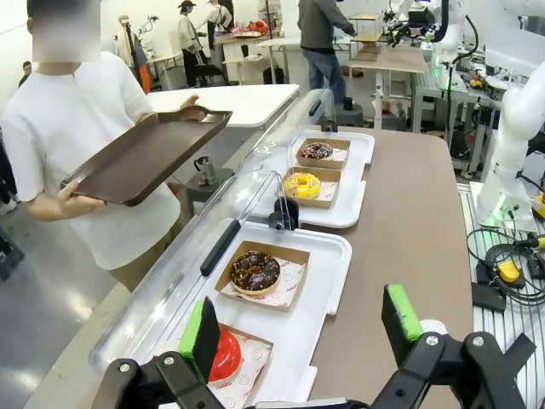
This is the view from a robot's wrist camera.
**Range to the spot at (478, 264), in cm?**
68.1 centimeters

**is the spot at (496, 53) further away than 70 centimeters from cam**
yes

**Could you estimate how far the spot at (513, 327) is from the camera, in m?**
0.529 meters

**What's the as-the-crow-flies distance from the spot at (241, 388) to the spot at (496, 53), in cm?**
255.7 centimeters

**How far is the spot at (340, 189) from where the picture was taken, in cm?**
77.2 centimeters

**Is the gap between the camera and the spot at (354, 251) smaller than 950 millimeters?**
yes

